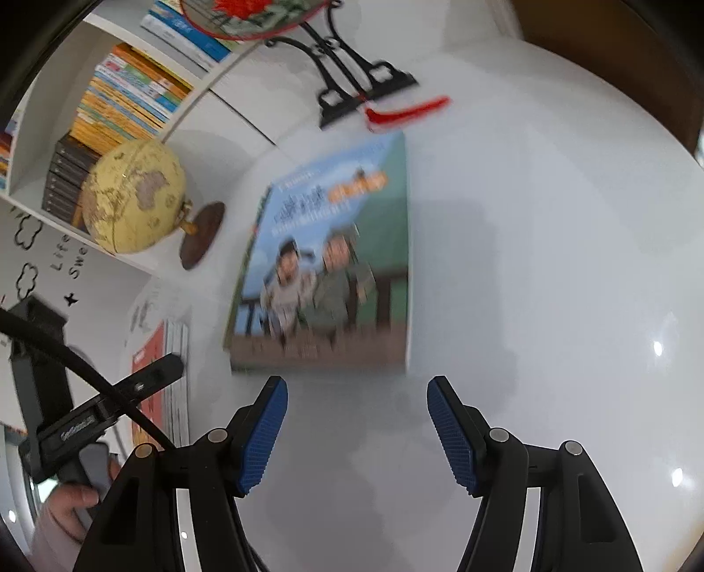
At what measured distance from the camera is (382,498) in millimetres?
146

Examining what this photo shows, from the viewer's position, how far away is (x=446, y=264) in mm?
176

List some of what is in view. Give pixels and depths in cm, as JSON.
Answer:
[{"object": "white wall shelf", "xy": [193, 111], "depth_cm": 29.9}]

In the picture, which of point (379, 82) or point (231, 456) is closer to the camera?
point (231, 456)

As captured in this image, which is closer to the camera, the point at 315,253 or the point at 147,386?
the point at 147,386

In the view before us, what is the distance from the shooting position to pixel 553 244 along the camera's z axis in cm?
13.8

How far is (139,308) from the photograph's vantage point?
59.3cm

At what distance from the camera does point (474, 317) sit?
156 millimetres

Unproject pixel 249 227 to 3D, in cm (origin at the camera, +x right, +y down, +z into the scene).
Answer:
(-14.4, -11.4, 33.9)

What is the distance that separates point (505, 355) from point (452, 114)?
0.812ft

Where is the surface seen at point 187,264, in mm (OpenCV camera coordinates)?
(-298, -83, 412)

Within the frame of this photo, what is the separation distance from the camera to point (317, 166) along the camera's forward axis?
10.13 inches

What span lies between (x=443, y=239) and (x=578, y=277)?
0.100 meters

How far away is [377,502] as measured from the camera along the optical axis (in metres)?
0.146

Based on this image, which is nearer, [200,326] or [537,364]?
[537,364]

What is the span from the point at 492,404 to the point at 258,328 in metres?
0.185

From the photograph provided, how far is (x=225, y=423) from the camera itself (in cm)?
24.4

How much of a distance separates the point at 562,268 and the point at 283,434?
9.37 inches
